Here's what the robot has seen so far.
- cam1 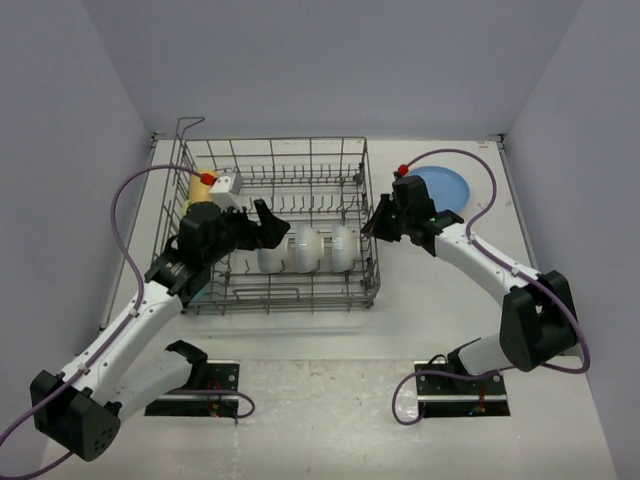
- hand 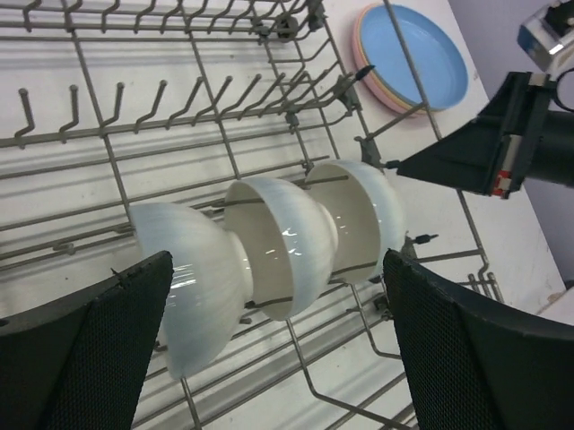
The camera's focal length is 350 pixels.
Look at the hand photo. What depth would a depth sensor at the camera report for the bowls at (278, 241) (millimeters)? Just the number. 235
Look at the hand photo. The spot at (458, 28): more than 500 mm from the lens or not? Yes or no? yes
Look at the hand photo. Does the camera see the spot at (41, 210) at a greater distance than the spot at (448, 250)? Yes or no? no
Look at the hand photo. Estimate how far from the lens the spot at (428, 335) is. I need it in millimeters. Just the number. 101
